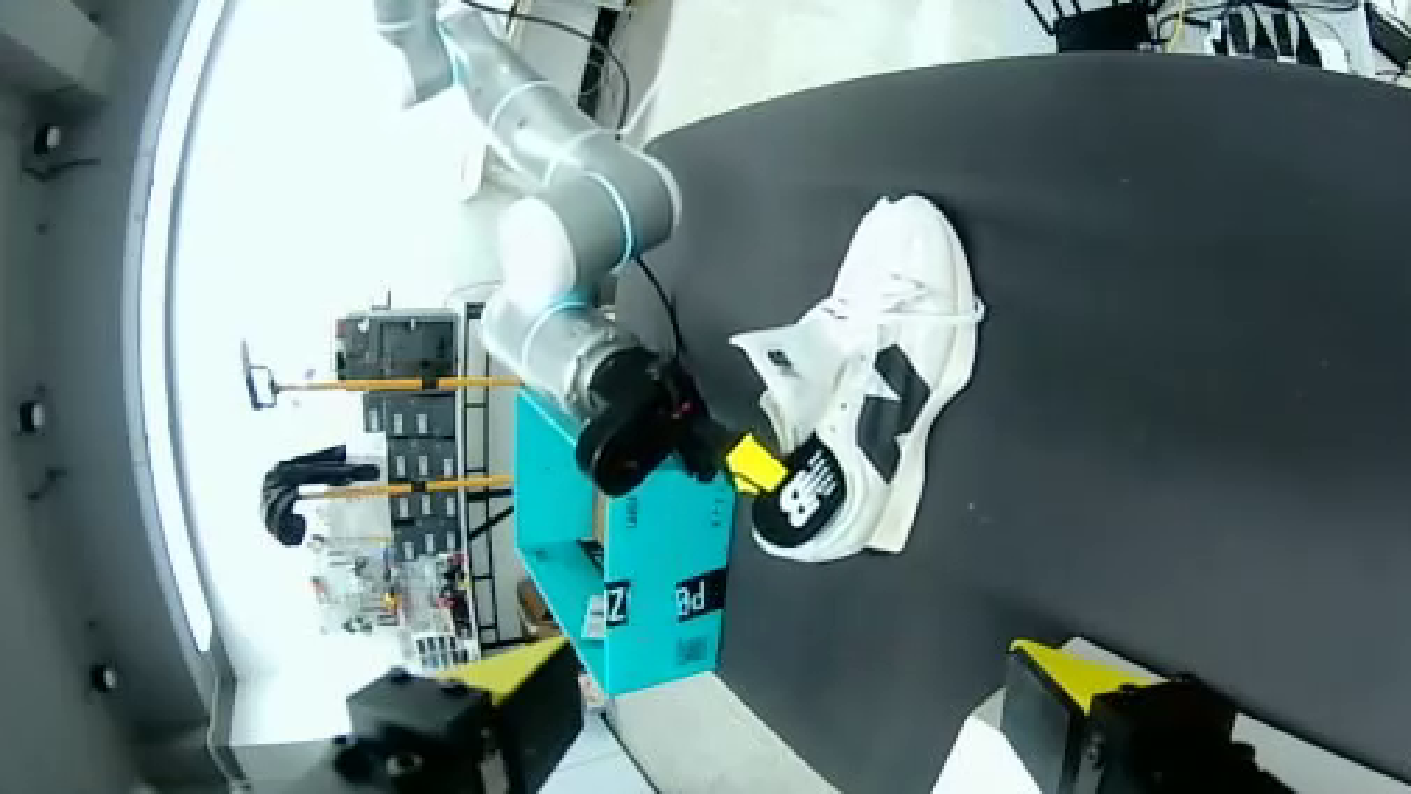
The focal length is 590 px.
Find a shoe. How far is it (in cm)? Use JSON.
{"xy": [870, 362], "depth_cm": 40.5}
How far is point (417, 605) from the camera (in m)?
2.987
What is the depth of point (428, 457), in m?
2.558
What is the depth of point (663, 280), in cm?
77.5
